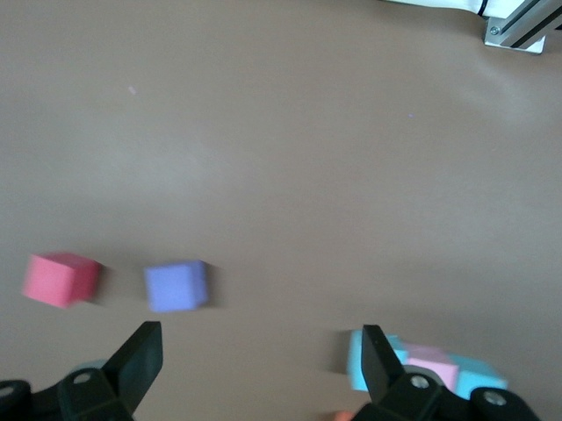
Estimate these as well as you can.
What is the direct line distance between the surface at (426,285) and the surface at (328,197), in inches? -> They're about 7.5 in apart.
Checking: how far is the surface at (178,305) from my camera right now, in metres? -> 0.459 m from the camera.
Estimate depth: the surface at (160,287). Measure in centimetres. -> It's roughly 46.1 cm from the lens.
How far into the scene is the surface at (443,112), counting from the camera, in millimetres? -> Depth: 490 mm.
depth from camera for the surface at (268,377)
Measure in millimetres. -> Roughly 510 mm.
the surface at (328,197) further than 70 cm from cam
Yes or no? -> No.
